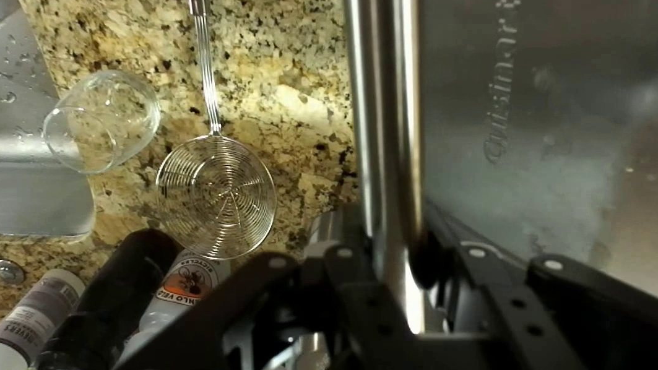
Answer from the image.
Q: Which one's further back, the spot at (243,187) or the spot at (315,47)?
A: the spot at (243,187)
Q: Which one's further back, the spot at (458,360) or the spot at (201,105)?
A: the spot at (201,105)
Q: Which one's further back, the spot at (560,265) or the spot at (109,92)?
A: the spot at (109,92)
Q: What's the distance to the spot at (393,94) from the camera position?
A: 5.1 in
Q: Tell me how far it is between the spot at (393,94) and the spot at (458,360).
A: 2.8 in
